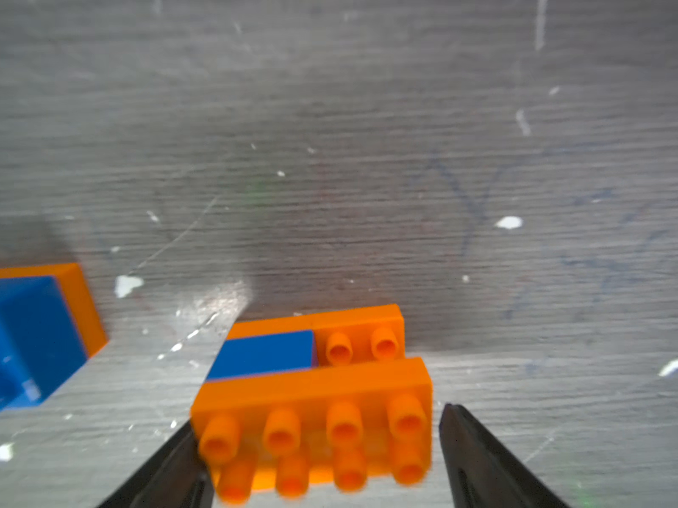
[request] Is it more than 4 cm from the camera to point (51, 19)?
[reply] Yes.
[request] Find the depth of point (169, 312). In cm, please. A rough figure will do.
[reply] Approx. 11 cm.
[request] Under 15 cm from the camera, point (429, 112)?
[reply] Yes.
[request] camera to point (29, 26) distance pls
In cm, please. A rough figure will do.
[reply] Approx. 8 cm.
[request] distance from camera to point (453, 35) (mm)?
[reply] Approx. 77 mm.
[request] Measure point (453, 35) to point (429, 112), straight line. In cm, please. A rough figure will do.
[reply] Approx. 2 cm.
